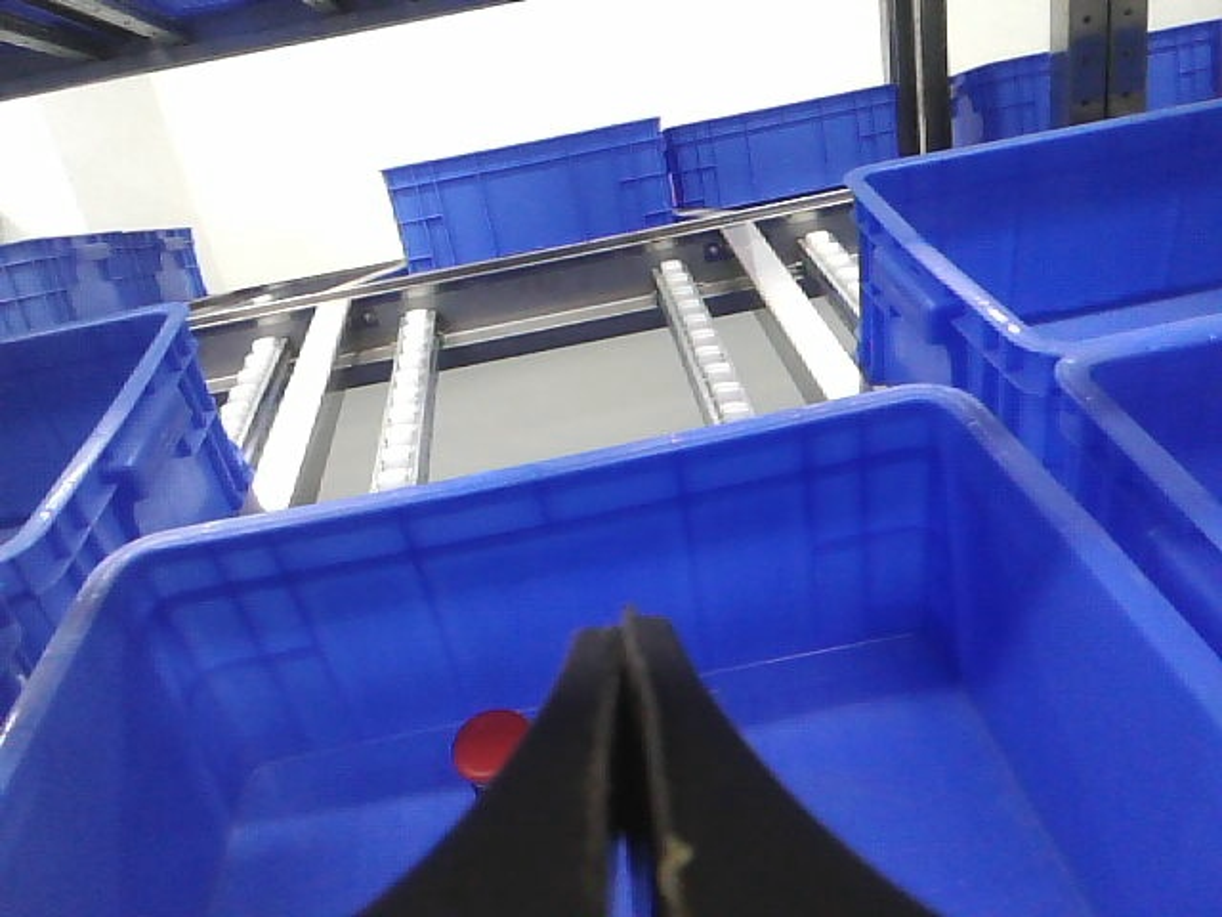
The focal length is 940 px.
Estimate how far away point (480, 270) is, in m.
1.125
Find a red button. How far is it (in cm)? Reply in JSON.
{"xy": [489, 736], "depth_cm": 43.9}
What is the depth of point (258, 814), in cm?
51.2
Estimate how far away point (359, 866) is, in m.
0.478
